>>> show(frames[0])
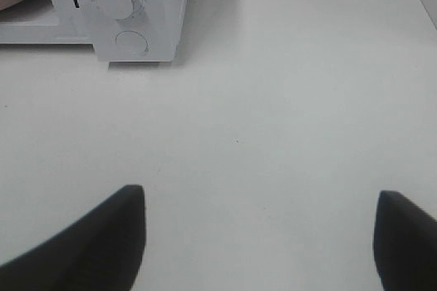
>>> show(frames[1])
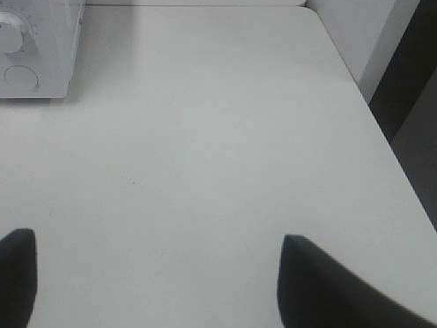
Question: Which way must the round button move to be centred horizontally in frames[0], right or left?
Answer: Right

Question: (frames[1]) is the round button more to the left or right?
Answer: Left

